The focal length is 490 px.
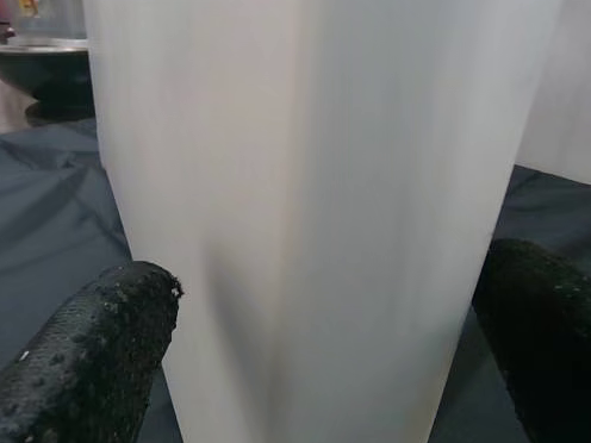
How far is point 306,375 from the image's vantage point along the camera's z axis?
8.2cm

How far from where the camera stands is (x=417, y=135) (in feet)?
0.221

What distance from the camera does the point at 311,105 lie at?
63 mm

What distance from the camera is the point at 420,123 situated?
6.7 cm

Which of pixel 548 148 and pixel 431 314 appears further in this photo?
pixel 548 148

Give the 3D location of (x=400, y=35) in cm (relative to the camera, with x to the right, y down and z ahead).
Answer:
(1.3, -2.3, 6.1)

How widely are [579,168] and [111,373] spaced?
551 millimetres

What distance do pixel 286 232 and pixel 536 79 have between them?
41 mm

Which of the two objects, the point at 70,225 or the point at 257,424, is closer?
the point at 257,424

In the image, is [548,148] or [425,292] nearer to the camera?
[425,292]

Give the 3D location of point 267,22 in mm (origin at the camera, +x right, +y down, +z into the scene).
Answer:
(-4, -28, 68)

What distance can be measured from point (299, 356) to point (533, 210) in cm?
45.4

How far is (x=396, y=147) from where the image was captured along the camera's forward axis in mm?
67

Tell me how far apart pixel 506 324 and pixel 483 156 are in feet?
0.107

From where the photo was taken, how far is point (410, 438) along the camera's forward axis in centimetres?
9.7

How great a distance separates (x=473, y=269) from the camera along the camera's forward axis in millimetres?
80

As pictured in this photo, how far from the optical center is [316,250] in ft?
0.236

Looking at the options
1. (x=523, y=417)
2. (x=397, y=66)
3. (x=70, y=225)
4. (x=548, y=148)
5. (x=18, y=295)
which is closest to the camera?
(x=397, y=66)

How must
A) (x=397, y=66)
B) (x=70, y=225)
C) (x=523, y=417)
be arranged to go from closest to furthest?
(x=397, y=66)
(x=523, y=417)
(x=70, y=225)

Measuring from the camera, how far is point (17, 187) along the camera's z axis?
49.8 centimetres

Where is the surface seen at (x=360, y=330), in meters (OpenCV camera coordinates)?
(0.011, 0.018, 0.080)

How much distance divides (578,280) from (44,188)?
519mm

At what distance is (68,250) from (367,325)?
372mm
